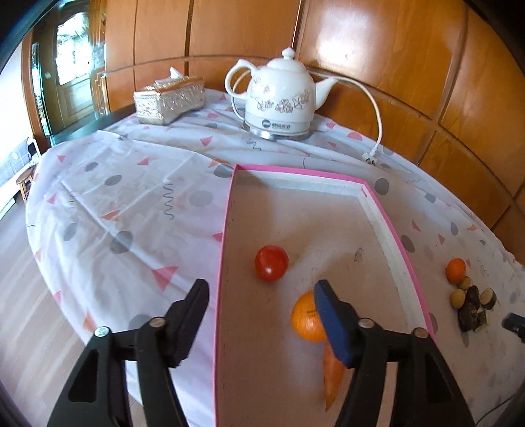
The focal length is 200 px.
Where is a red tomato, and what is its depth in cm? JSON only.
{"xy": [271, 263], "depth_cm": 16.3}
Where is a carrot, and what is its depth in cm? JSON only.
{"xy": [332, 378], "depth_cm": 11.0}
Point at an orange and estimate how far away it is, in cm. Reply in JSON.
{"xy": [307, 320], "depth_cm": 12.7}
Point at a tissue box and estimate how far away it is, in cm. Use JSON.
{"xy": [169, 98], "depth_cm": 36.3}
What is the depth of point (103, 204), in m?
0.213
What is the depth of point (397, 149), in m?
0.395
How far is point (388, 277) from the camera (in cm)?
18.8
